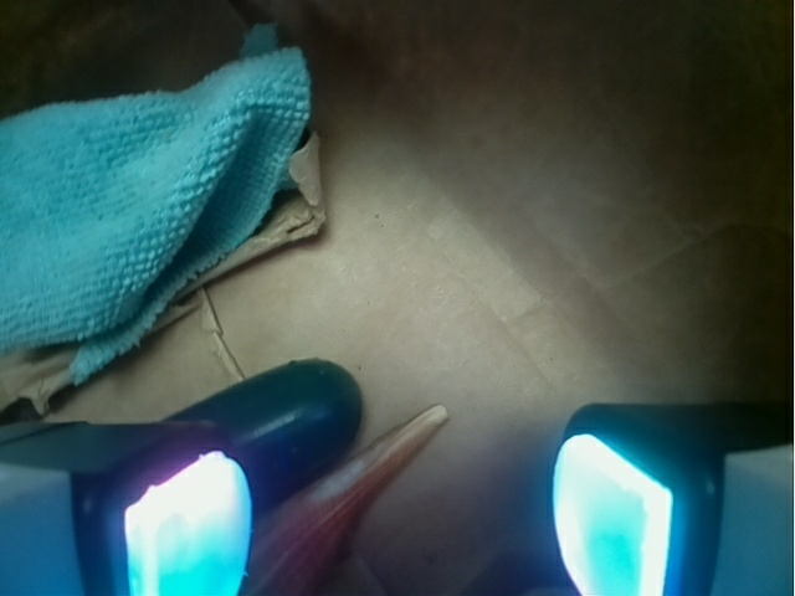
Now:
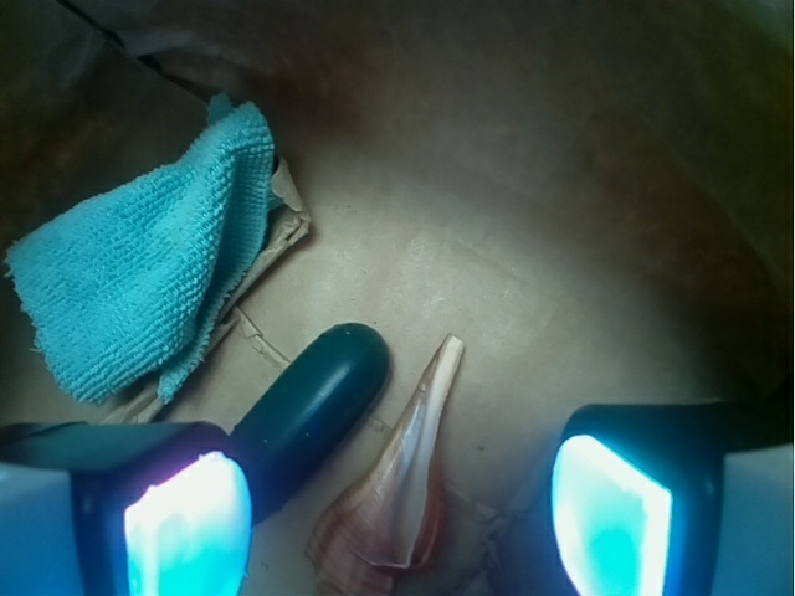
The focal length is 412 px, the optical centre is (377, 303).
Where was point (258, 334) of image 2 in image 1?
[218, 331]
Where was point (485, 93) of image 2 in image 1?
[598, 149]
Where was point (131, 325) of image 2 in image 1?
[56, 281]
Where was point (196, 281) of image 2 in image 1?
[154, 255]
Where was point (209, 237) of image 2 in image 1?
[185, 207]
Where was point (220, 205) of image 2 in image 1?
[212, 170]
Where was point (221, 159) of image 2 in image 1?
[233, 112]
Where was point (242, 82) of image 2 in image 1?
[305, 22]
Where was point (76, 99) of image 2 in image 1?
out of view
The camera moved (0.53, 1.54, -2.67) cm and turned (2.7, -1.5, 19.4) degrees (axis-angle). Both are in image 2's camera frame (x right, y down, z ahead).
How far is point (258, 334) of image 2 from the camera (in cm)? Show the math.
In image 1: (218, 331)
Lens distortion: small
With the camera's turn undone = (218, 331) rotated by (-2.7, 1.5, -19.4) degrees = (250, 399)
Disparity in y = 399 − 334 = 65 px
Pixels from centre = 399 − 303 = 96 px
Depth = (focal length × move down − pixels from centre × move ahead) / disparity = (412 × 1.54 − 96 × (-2.67)) / 65 = (634.48 − (-256.32)) / 65 = 890.8 / 65 = 13.7 cm
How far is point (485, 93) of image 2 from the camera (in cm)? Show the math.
In image 1: (598, 149)
Lens distortion: small
With the camera's turn undone = (598, 149) rotated by (-2.7, 1.5, -19.4) degrees = (547, 103)
Disparity in x = 547 − 485 = 62 px
Pixels from centre = 547 − 377 = 170 px
Depth = (focal length × move right − pixels from centre × move ahead) / disparity = (412 × 0.53 − 170 × (-2.67)) / 62 = (218.36 − (-453.9)) / 62 = 672.26 / 62 = 10.8 cm
